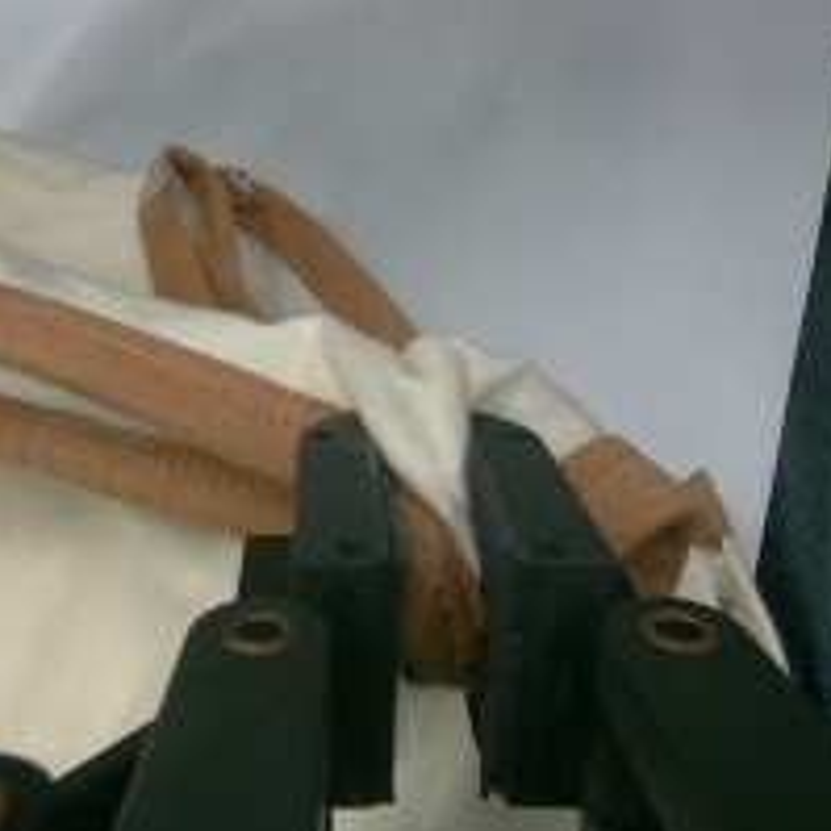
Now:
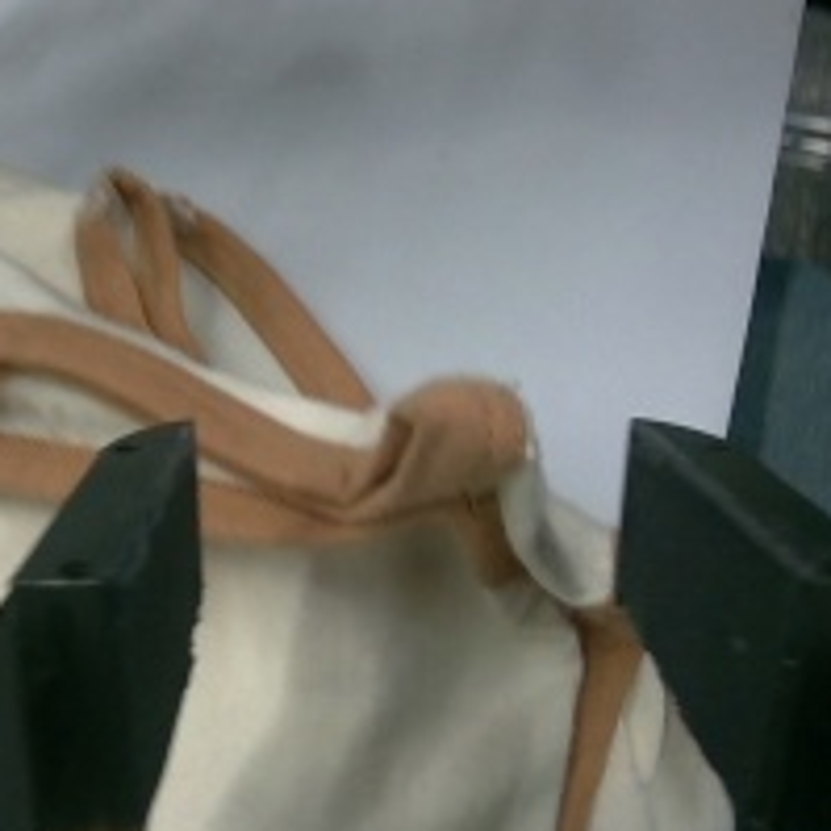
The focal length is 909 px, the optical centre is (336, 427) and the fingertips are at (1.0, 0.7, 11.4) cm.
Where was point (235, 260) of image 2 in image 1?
[292, 227]
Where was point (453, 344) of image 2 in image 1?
[511, 298]
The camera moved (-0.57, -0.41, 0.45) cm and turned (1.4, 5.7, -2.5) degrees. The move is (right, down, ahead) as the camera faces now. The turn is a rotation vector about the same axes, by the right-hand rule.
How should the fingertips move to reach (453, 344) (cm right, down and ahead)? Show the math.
Same point in image 1: (511, 298)
Lens distortion: small
With the camera's turn undone = (511, 298) rotated by (-1.4, -5.7, 2.5) degrees = (423, 328)
Shift in x = 423 - 453 = -30 px
Pixels from centre = 423 - 336 = 87 px
Depth = (focal length × move right - pixels from centre × move ahead) / shift = (909 × (-0.57) - 87 × 0.45) / (-30) = (-518.13 - 39.15) / (-30) = -557.28 / (-30) = 18.6 cm
Right of the camera = (x - centre x) × depth / focal length = (453 - 336) × 18.6 / 909 = 2.4 cm
Down from the camera = (y - centre y) × depth / focal length = (344 - 427) × 18.6 / 909 = -1.7 cm
From the fingertips = (right, down, depth) - fingertips = (2.4, -1.7, 18.6) - (1.0, 0.7, 11.4) = (1.4, -2.4, 7.2) cm
Between the fingers? no
